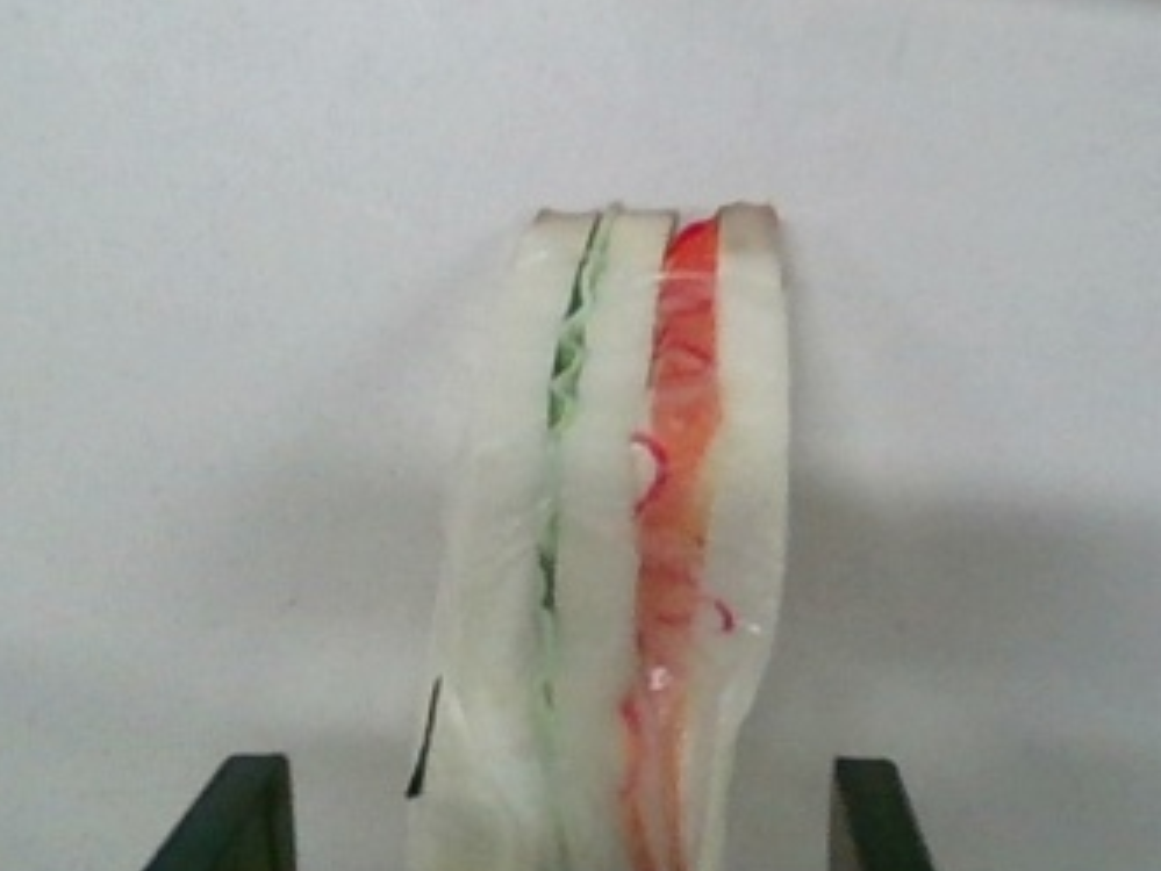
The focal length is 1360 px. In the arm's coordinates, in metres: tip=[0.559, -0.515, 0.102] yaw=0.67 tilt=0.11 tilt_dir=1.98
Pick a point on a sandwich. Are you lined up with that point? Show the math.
Sandwich: at (611, 674)
Spot straight below the gripper: (574, 752)
Gap right in the image: about 0.005 m
Gap up in the image: about 0.010 m
Image right, in the arm's axes = (cos(yaw), sin(yaw)) = (cos(0.67), sin(0.67)) = (0.784, 0.621)
Image up, in the arm's axes = (-sin(yaw), cos(yaw)) = (-0.621, 0.784)
Move = gap right * image right + gap up * image up = 0.005 * (0.784, 0.621) + 0.010 * (-0.621, 0.784) = (-0.002, 0.011) m
New position = tip + move = (0.559, -0.515) + (-0.002, 0.011) = (0.557, -0.504) m
Distance to move = sqrt((-0.002)^2 + 0.011^2) = 0.011 m
Lined up (within 0.02 m)? 0.011 < 0.02, so yes
